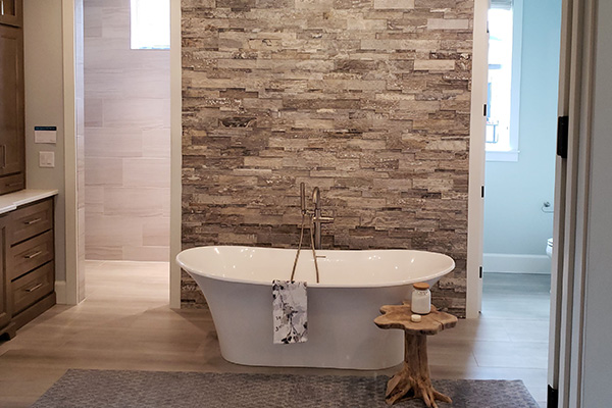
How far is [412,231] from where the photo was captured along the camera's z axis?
5027mm

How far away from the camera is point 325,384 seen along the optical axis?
377 cm

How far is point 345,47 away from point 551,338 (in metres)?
3.01

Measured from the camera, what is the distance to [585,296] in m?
2.05

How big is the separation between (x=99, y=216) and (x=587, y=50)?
5426 millimetres

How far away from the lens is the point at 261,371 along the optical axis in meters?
3.96

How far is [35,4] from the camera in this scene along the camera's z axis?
4996 mm

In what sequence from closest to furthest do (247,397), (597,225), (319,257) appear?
(597,225), (247,397), (319,257)

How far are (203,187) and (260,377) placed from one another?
169 cm

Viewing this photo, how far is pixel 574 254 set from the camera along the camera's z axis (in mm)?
2135

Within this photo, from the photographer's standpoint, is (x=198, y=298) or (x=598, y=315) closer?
(x=598, y=315)

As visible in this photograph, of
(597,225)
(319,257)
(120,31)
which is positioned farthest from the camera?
(120,31)

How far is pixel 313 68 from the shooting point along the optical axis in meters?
4.95

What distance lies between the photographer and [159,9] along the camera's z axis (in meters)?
6.62

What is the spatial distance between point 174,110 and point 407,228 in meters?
1.78

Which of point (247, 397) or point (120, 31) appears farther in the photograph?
point (120, 31)

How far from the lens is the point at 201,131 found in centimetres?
505

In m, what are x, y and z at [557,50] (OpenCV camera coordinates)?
(2.10, -1.28, 6.18)

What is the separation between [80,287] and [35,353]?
44.1 inches

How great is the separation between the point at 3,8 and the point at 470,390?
3661 millimetres

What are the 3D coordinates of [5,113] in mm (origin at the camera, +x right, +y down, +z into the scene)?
(-1950, -586, 4801)

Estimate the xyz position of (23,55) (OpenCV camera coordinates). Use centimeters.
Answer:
(-192, -101, 504)

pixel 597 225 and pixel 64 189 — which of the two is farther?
pixel 64 189
